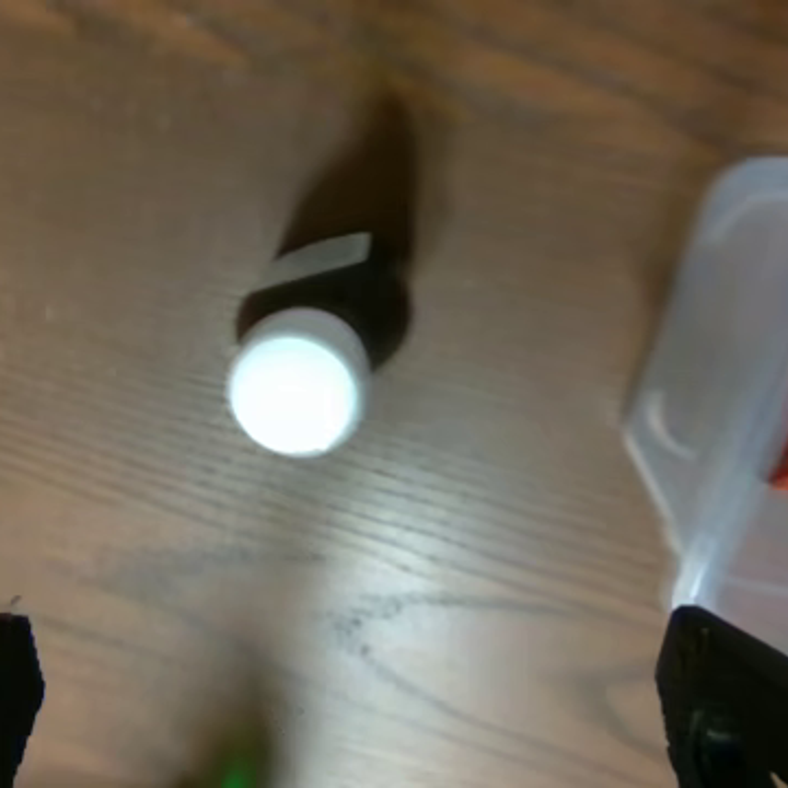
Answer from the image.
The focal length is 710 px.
The fingertips will meet the white cap after a gripper-frame move of 1 centimeter left, 1 centimeter up and 7 centimeters forward.
